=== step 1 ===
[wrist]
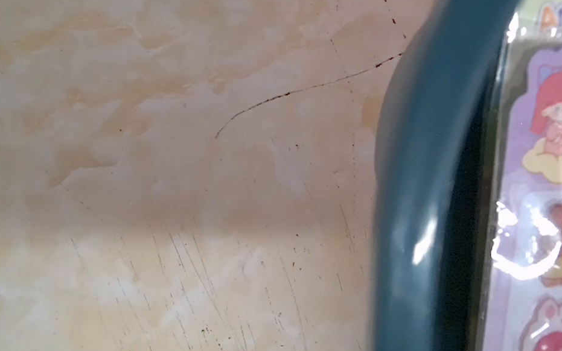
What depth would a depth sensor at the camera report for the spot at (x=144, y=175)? 20.3 centimeters
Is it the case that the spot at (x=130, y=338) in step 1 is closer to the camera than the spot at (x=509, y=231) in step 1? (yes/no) No
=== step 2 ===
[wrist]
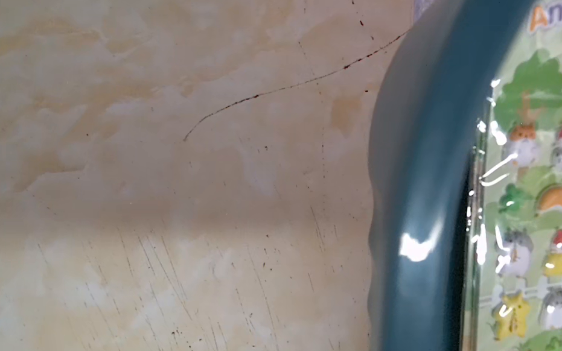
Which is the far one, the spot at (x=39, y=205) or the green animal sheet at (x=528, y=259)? The spot at (x=39, y=205)
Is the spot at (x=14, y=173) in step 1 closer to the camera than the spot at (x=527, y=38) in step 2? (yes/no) No
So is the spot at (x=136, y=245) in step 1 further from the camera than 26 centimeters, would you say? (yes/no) No
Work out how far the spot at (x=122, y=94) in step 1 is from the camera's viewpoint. 20.9 centimeters
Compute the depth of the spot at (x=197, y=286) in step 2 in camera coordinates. 19.7 centimeters
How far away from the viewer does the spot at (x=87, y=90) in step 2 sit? 21.3 centimeters
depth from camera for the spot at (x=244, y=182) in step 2 20.3 centimeters
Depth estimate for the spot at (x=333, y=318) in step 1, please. 18.7 centimeters
